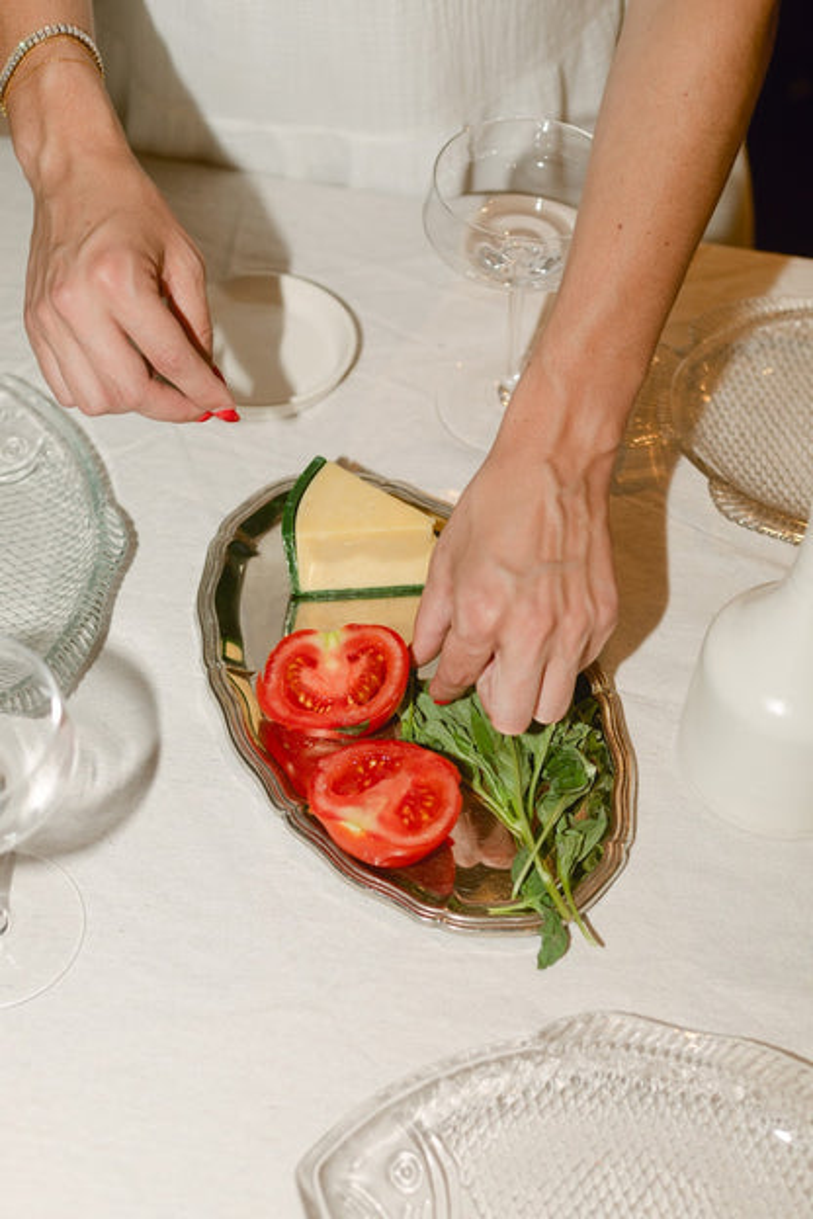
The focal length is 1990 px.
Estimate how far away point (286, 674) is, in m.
0.90
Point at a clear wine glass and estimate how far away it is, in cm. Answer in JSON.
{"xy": [503, 239], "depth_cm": 99.2}
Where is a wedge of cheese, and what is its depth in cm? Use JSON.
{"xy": [352, 536], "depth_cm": 95.7}
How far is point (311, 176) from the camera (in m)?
1.19
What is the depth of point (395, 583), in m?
0.95
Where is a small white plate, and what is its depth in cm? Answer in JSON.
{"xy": [280, 340], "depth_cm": 107.6}
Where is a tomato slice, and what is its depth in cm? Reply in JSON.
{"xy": [385, 799], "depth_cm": 85.4}
